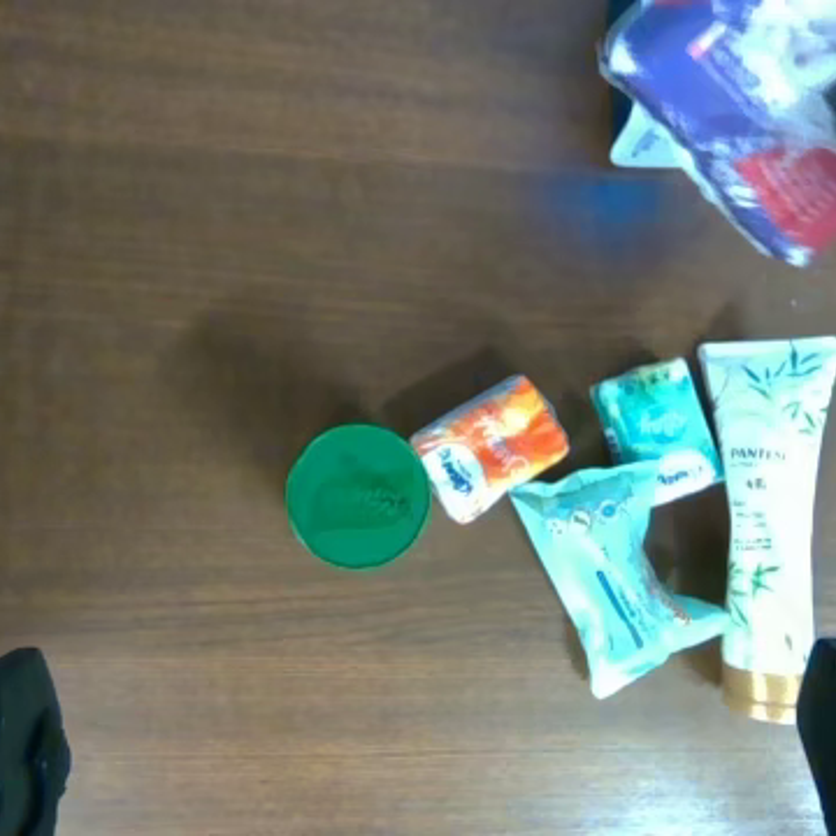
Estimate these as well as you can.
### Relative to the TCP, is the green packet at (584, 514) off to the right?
Yes

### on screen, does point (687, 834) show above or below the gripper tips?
Below

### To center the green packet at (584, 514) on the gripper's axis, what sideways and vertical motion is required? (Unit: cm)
Right: 7.9 centimeters, down: 15.0 centimeters

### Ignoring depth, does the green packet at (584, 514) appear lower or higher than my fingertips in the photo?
Higher

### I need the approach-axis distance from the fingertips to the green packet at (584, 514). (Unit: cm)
26.8 centimeters

